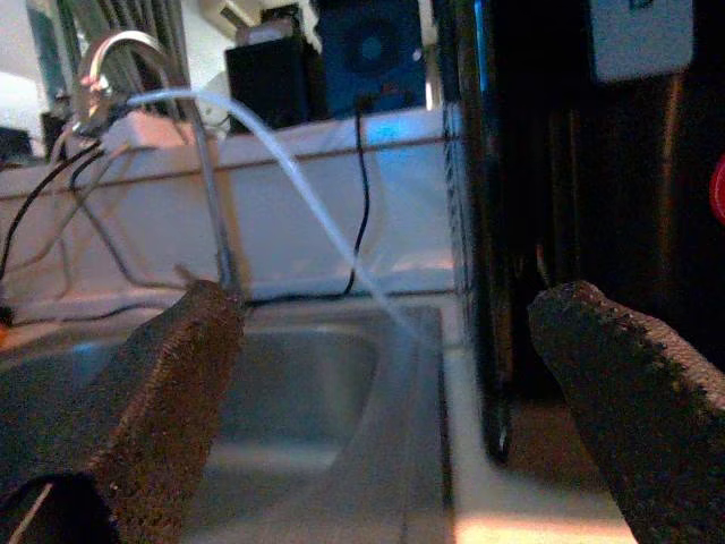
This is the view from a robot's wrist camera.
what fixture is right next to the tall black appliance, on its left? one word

Sink

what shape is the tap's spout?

It's a curved arch, like an upside-down U.

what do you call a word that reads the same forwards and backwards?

It's called a palindrome.

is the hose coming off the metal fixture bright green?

No, that hose is whitish and translucent, not green.

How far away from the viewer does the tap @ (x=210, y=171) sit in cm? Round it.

54

